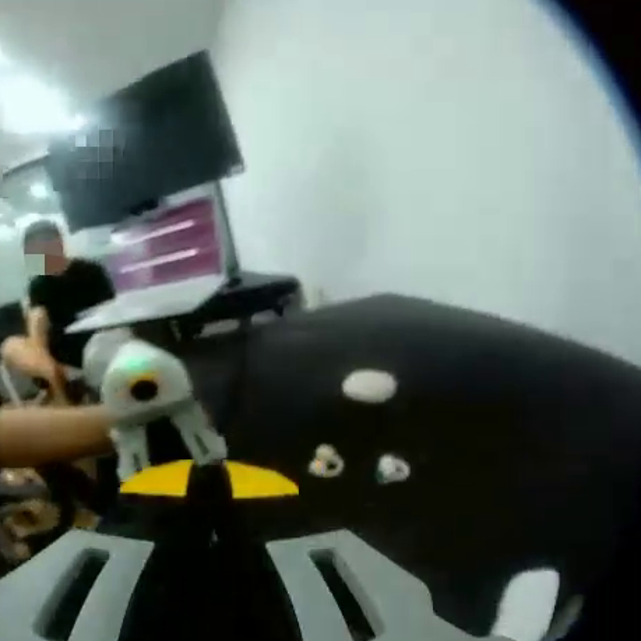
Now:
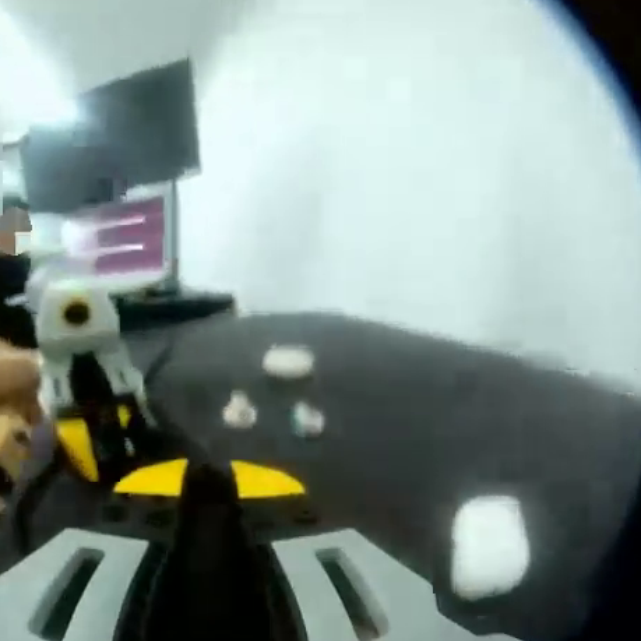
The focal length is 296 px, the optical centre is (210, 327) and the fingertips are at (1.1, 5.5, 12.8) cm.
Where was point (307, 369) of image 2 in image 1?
[390, 394]
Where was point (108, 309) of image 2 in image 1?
[177, 381]
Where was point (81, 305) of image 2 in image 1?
[148, 382]
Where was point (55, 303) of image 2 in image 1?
[120, 383]
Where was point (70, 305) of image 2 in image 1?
[136, 383]
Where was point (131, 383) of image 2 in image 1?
[212, 449]
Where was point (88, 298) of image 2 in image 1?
[155, 376]
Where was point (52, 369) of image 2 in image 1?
[127, 444]
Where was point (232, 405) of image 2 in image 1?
[318, 457]
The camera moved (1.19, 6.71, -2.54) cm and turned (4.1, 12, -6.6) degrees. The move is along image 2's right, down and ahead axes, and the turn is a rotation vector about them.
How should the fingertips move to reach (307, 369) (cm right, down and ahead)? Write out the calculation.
In image 1: (390, 394)
Lens distortion: too large to triangulate
Depth ≈ 33.4 cm
Right of the camera ≈ 11.6 cm
Down from the camera ≈ 5.0 cm
Offset = (right, down, depth) − fingertips = (11.6, 5.0, 33.4) − (1.1, 5.5, 12.8) = (10.5, -0.5, 20.6) cm
Between the fingers? no
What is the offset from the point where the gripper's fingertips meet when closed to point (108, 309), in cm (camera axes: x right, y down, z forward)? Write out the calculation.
In image 1: (177, 381)
Lens distortion: small
With the camera's turn undone = (177, 381) rotated by (-4.1, -12, 6.6) degrees = (103, 398)
Parallax in y = 398 − 309 = 89 px
Pixels from centre = 398 − 327 = 71 px
Depth = (focal length × move down − pixels from centre × move ahead) ÷ parallax = (296 × 6.71 − 71 × (-2.54)) ÷ 89 = (1986.16 − (-180.34)) ÷ 89 = 2166.5 ÷ 89 = 24.3 cm
Right of the camera ≈ -8.8 cm
Down from the camera ≈ -1.6 cm
Offset = (right, down, depth) − fingertips = (-8.8, -1.6, 24.3) − (1.1, 5.5, 12.8) = (-9.9, -7.1, 11.5) cm
Between the fingers? no
